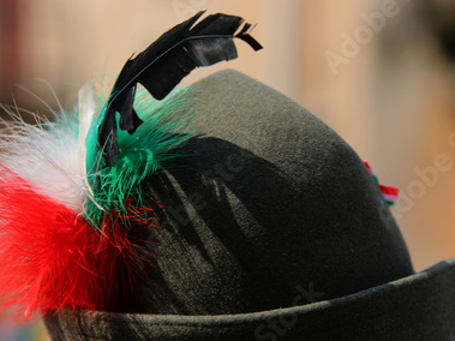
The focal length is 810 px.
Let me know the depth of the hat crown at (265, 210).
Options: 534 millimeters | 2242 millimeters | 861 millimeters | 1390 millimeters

534 millimeters

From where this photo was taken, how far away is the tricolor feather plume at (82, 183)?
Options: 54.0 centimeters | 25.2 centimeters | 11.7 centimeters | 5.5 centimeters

54.0 centimeters

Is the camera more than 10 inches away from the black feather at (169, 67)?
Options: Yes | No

Yes

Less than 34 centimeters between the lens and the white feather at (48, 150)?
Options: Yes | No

No

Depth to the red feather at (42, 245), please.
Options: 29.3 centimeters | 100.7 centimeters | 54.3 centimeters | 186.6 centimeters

54.3 centimeters

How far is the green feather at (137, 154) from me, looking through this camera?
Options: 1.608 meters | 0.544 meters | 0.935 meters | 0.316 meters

0.544 meters

